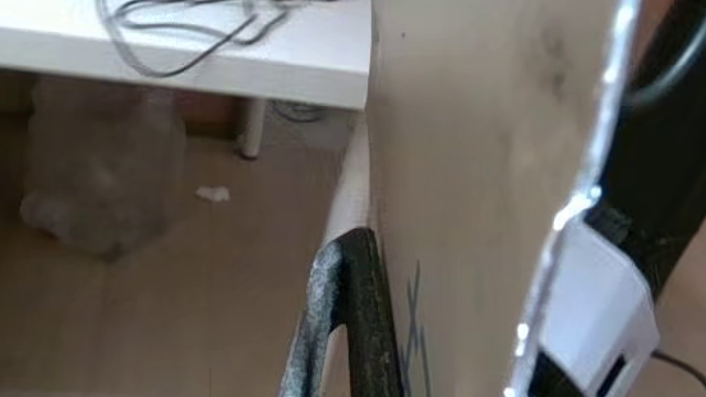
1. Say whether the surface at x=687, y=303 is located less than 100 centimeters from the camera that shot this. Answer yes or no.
no
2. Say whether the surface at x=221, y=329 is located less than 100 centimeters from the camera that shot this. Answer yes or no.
no
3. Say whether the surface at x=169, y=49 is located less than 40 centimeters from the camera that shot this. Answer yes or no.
no
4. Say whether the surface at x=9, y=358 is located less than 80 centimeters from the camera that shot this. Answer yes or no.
no
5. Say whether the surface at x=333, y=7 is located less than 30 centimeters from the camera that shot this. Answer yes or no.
no
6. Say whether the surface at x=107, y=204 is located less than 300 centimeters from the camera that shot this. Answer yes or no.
yes
